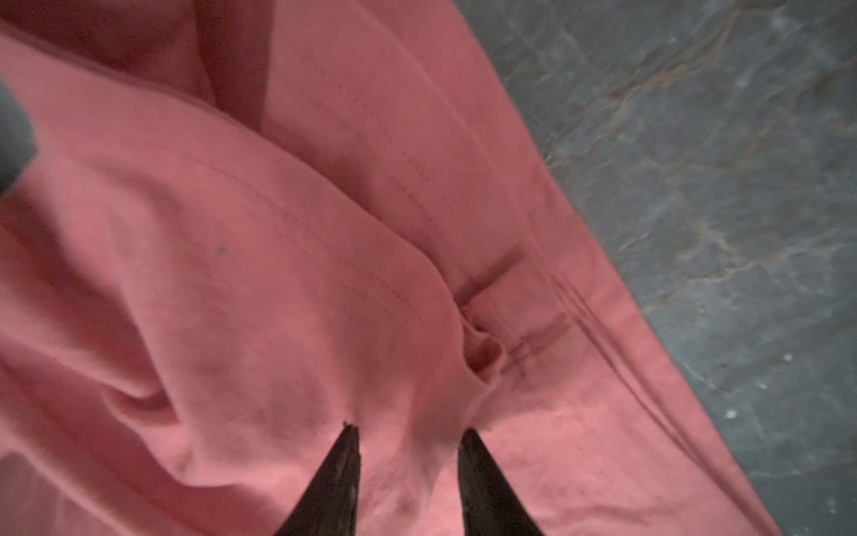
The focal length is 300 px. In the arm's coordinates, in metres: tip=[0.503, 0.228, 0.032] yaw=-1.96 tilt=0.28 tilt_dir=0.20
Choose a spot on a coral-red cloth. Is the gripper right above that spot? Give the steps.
Coral-red cloth: at (299, 246)
Where the gripper would land: (407, 432)
Offset right in the picture ≈ -0.030 m
Offset up in the picture ≈ 0.057 m
Picture right, in the arm's axes = (cos(yaw), sin(yaw)) = (cos(-1.96), sin(-1.96)) = (-0.379, -0.925)
Picture up, in the arm's axes = (-sin(yaw), cos(yaw)) = (0.925, -0.379)
Move = offset right × picture right + offset up × picture up = -0.030 × (-0.379, -0.925) + 0.057 × (0.925, -0.379) = (0.064, 0.006) m
New position = tip + move = (0.503, 0.228) + (0.064, 0.006) = (0.567, 0.234) m
Distance to move = √(0.064² + 0.006²) = 0.064 m
Lined up (within 0.02 m)? 0.064 ≥ 0.02, so no
